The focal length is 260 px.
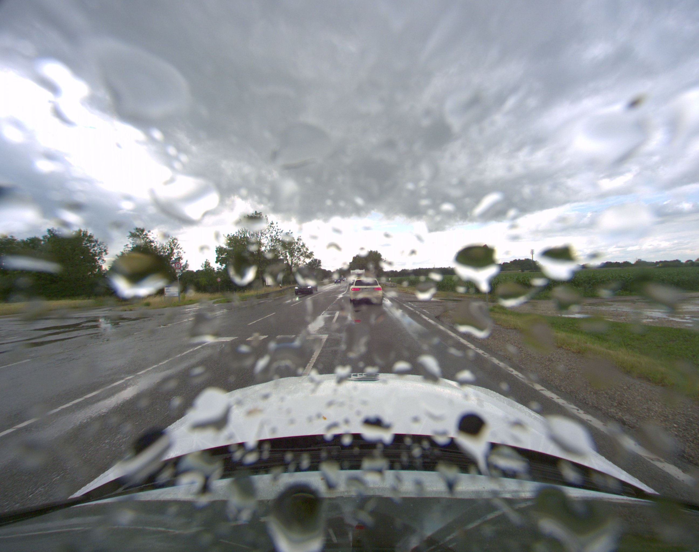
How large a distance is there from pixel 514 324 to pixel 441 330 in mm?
2740

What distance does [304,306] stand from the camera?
45.2 feet

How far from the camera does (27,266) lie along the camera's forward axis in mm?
39479

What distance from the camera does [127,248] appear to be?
38.7 metres

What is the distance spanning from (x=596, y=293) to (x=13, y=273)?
69512mm

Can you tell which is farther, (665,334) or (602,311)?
(602,311)

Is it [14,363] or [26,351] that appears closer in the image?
[14,363]

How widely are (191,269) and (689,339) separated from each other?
27458 mm

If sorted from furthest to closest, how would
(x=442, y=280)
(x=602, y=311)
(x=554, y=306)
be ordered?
(x=442, y=280) → (x=554, y=306) → (x=602, y=311)

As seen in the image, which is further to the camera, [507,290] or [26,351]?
[507,290]

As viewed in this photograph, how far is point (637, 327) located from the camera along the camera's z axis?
27.5 ft

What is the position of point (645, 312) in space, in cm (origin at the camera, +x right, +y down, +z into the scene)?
(1288, 166, 1159)

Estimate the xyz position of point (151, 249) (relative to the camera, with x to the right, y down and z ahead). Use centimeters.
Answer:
(-3288, -395, 4250)

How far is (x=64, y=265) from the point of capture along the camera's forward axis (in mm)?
39493

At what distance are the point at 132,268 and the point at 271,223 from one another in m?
20.0

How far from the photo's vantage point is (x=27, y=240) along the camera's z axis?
39.3 m

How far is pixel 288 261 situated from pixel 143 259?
24402 millimetres

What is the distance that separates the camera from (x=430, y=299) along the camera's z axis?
1771cm

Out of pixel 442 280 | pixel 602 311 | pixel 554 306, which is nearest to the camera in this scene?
pixel 602 311

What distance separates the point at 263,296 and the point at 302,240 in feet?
113

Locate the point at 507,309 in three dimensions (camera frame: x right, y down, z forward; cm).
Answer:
(724, 164, 1233)

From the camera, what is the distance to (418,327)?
7713 mm

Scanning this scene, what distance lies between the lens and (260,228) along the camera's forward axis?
129 ft
